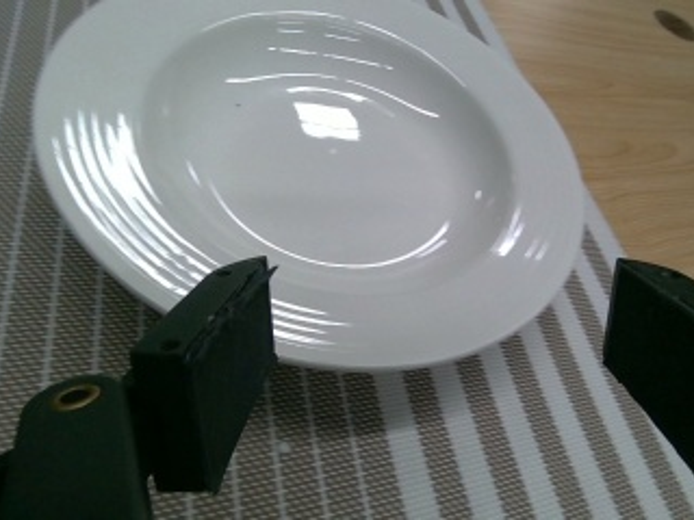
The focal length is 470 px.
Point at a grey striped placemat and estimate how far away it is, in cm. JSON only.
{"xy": [5, 271], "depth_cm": 15.2}
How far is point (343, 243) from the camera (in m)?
0.193
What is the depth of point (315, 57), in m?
0.233
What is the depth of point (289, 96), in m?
0.224
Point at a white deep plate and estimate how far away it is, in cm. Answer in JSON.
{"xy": [309, 174], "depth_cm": 20.8}
